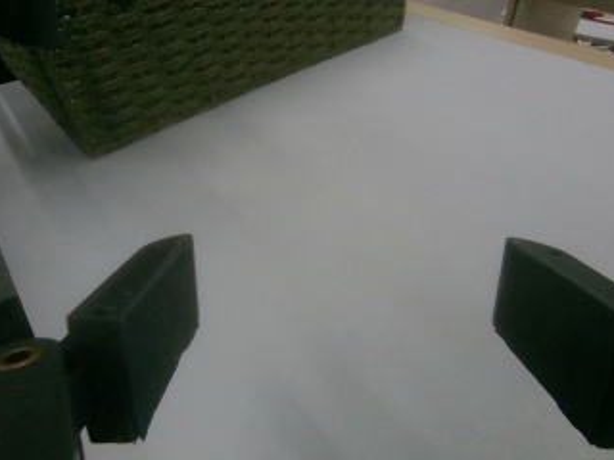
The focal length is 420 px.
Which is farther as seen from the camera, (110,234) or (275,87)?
(275,87)

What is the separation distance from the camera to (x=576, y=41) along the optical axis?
6.861 feet

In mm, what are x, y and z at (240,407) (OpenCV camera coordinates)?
(-29, 78, 183)

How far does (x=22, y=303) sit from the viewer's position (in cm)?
23.9

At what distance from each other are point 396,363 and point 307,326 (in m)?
0.046

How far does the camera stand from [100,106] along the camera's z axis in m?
0.308

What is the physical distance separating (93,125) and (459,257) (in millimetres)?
274

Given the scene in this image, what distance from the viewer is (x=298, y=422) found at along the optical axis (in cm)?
17.7

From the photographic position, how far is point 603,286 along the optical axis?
0.075 metres

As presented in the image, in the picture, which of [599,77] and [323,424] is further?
[599,77]

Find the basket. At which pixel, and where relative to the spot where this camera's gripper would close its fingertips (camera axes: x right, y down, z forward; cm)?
(210, 58), offset (-9.0, -15.0, 23.4)

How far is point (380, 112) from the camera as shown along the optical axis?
354 millimetres

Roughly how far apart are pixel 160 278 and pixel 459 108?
33.4 centimetres

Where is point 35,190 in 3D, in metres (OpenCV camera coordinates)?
(-0.196, -0.028, 0.300)

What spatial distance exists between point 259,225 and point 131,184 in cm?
10.7

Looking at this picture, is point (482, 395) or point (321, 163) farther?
point (321, 163)

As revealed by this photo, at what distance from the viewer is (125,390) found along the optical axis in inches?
2.64

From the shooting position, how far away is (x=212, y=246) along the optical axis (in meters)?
0.253
